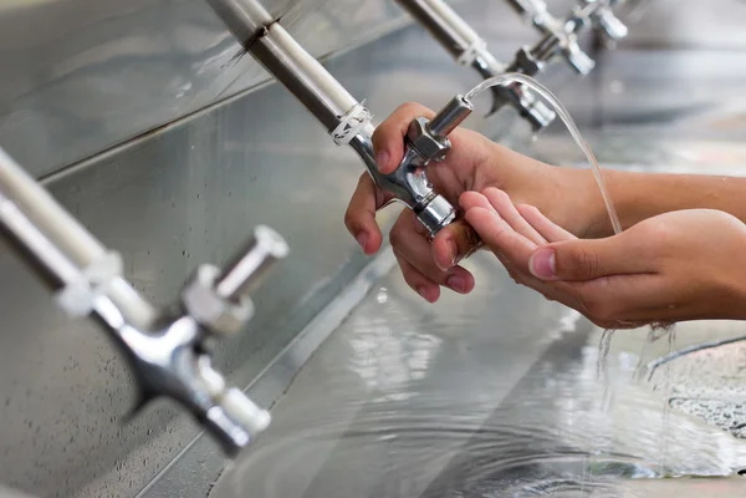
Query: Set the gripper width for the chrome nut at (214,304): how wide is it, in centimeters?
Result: 2.8
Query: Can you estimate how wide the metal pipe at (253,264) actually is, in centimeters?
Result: 1.6
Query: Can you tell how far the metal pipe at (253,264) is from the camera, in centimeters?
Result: 70.8
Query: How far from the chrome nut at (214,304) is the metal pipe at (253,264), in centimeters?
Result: 3.0
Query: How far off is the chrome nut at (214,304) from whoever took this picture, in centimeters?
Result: 71.6
